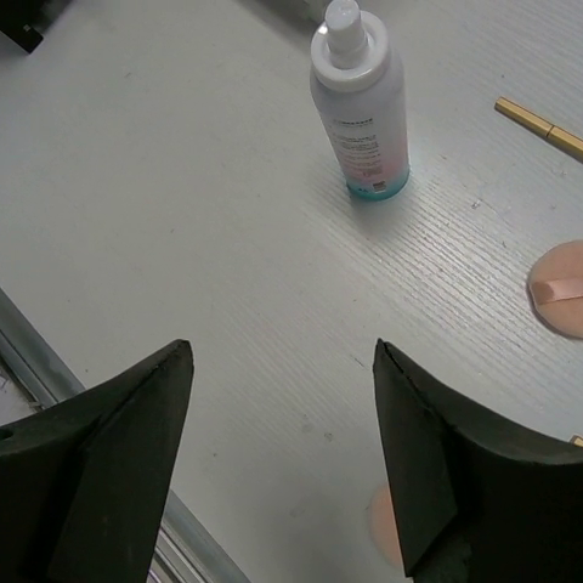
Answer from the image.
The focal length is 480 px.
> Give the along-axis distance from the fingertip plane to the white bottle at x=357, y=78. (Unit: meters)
0.12 m ahead.
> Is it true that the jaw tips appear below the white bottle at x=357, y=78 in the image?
Yes.
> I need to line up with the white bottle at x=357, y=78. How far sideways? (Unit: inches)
Close to 1 in right.
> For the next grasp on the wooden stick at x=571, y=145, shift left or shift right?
Confirmed: right.
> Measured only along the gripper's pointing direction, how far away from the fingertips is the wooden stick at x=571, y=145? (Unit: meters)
Around 0.18 m to go.
